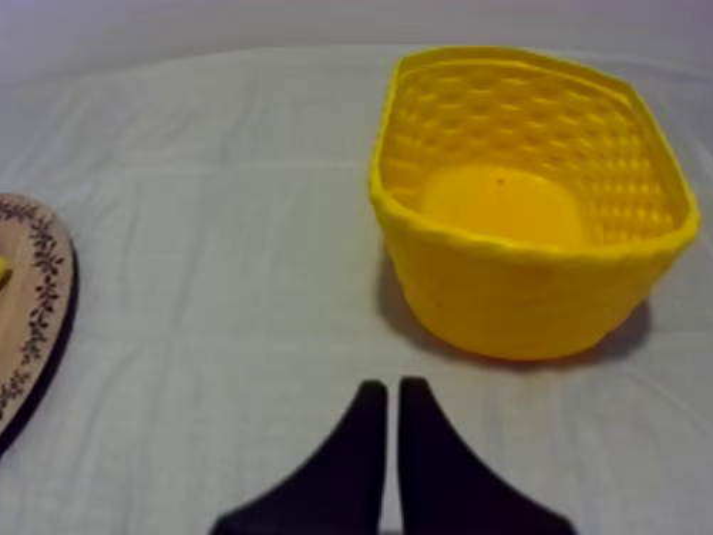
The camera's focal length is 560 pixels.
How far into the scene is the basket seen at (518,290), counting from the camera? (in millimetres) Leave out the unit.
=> 251
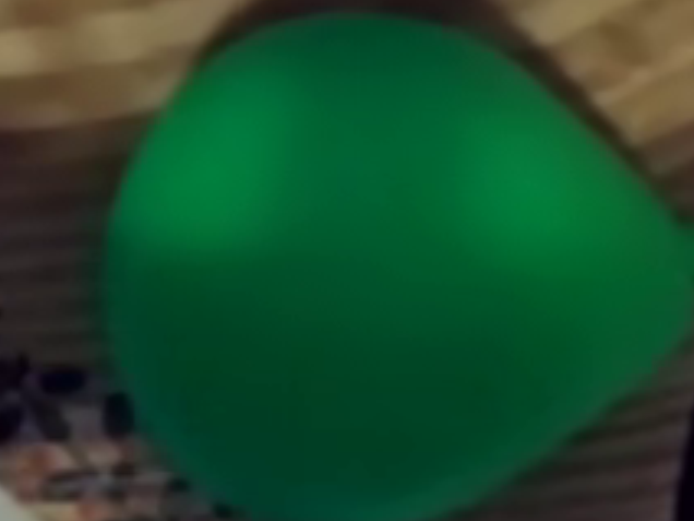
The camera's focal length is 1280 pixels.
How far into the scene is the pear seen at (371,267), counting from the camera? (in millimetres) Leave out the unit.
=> 139
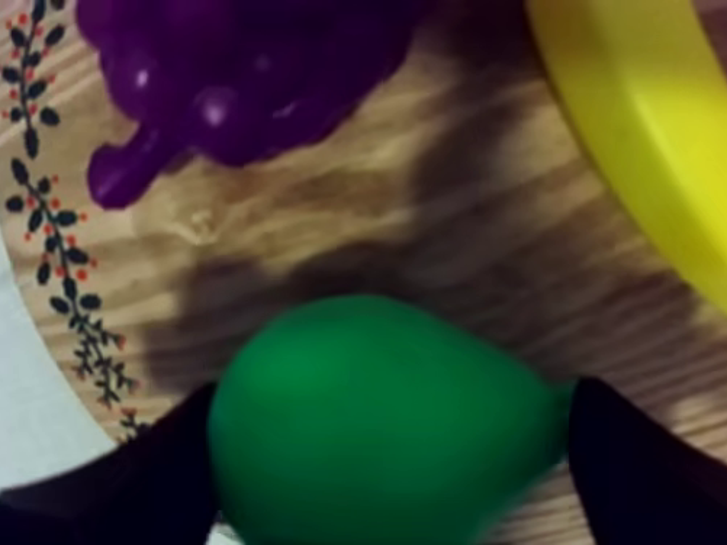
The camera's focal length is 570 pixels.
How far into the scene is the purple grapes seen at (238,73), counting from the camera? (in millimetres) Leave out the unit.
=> 87
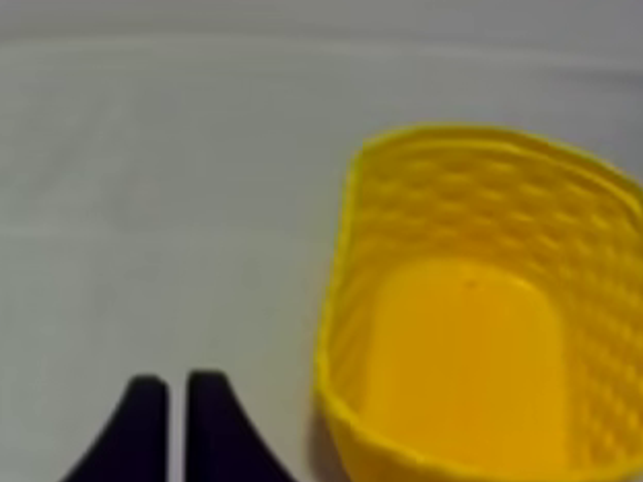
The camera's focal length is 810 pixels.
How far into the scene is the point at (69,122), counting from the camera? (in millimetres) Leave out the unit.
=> 570
